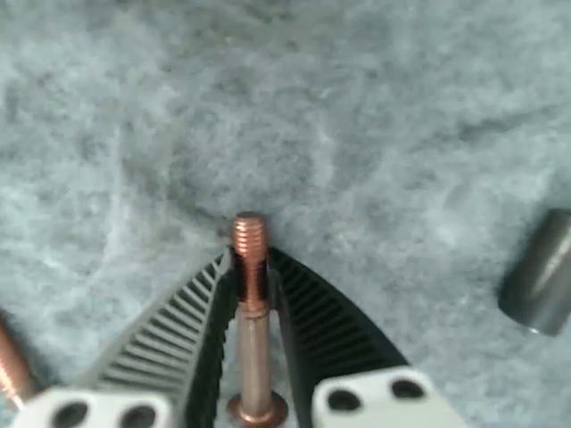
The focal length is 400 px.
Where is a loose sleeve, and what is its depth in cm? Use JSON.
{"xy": [540, 283], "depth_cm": 11.5}
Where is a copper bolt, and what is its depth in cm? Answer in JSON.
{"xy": [248, 304], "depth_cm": 11.5}
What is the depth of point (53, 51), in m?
0.10
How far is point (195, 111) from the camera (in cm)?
10.5
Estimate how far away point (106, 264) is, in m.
0.12
